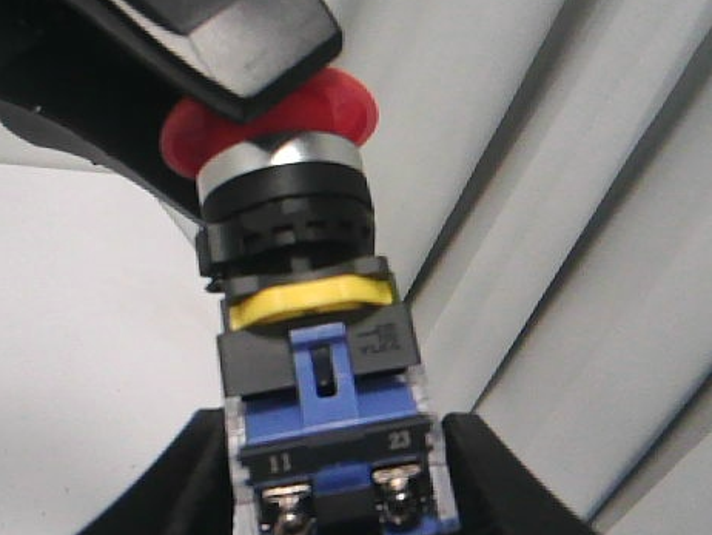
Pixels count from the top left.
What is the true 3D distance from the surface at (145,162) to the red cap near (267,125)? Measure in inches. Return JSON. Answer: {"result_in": 2.6}
